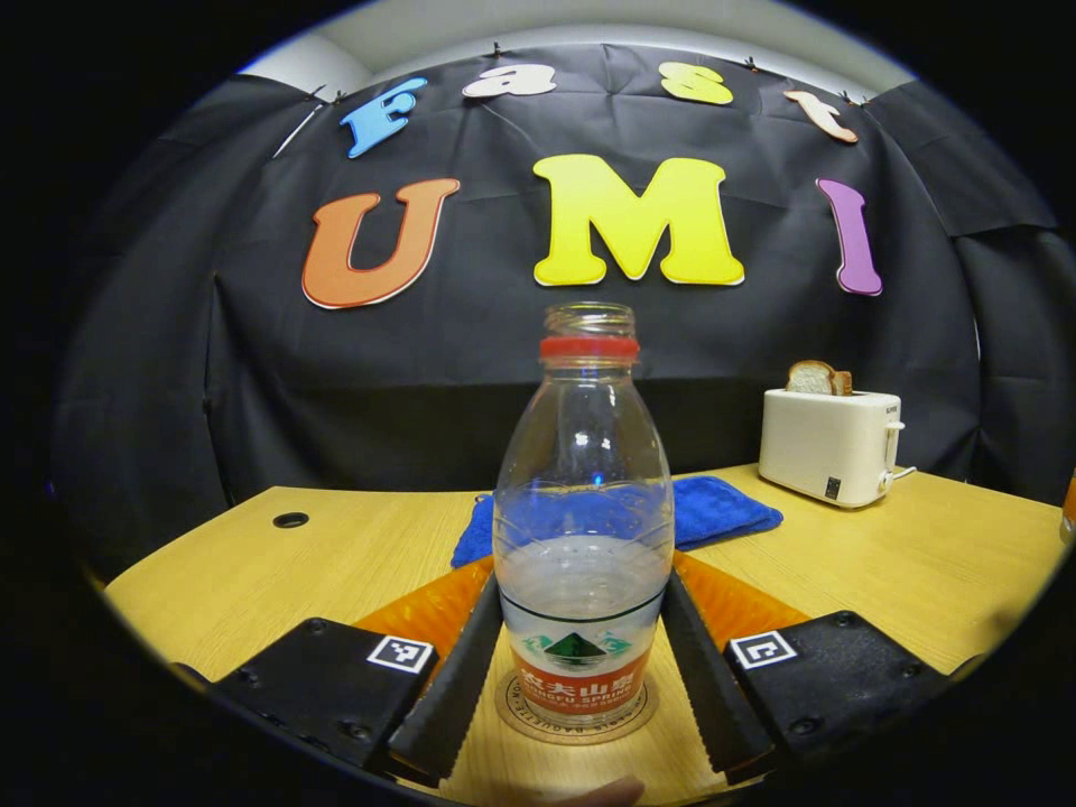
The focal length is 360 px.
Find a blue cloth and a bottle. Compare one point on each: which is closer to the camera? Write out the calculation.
Blue cloth: pixel (715, 513), depth ≈ 34.9 cm
Bottle: pixel (585, 483), depth ≈ 9.7 cm
Depths: 9.7 < 34.9
Closer: bottle
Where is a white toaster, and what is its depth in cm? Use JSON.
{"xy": [829, 433], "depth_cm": 37.2}
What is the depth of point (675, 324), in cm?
51.5
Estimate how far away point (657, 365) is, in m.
0.51
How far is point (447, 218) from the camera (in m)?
0.48
